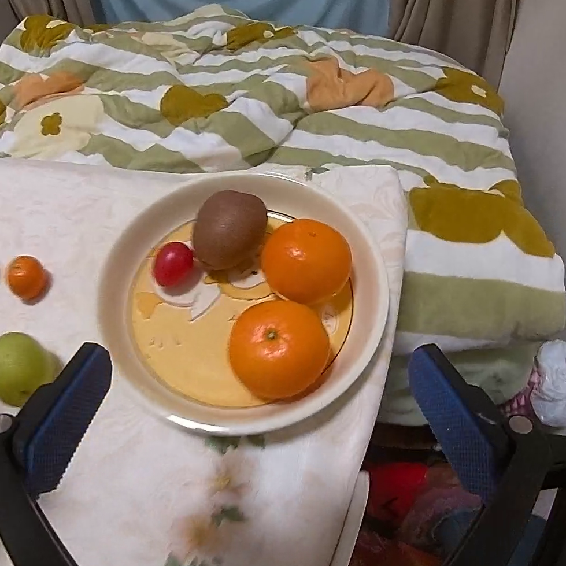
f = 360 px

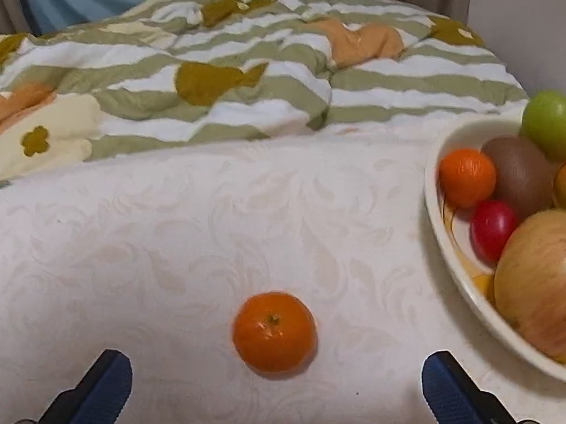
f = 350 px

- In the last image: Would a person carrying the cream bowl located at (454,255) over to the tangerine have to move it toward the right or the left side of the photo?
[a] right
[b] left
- [b] left
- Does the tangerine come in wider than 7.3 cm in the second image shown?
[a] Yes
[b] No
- [b] No
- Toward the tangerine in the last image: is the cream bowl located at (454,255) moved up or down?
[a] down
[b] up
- [a] down
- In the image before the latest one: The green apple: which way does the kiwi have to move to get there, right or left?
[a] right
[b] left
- [b] left
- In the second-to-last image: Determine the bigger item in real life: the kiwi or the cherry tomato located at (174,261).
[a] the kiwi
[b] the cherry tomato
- [a] the kiwi
